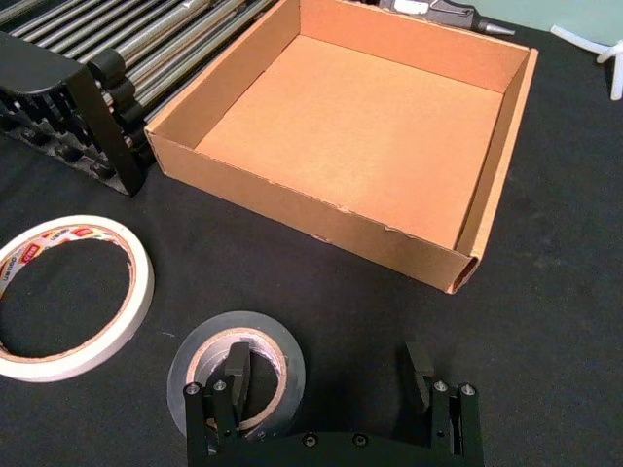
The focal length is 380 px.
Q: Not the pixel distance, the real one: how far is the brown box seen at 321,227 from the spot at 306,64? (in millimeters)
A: My estimate is 179 millimeters.
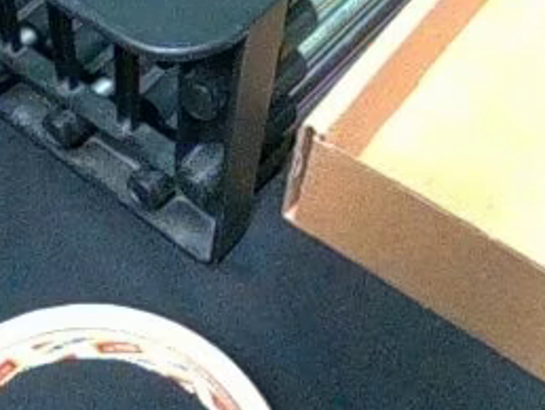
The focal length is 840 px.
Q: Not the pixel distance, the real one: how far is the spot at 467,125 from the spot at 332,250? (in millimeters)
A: My estimate is 62 millimeters.
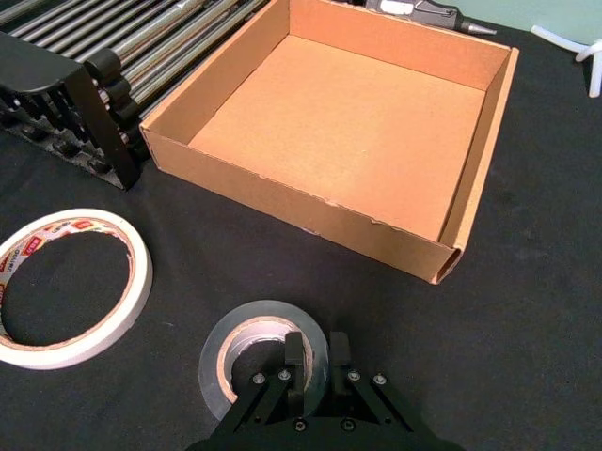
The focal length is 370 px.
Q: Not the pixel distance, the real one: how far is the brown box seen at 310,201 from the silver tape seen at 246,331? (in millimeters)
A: My estimate is 76 millimeters.
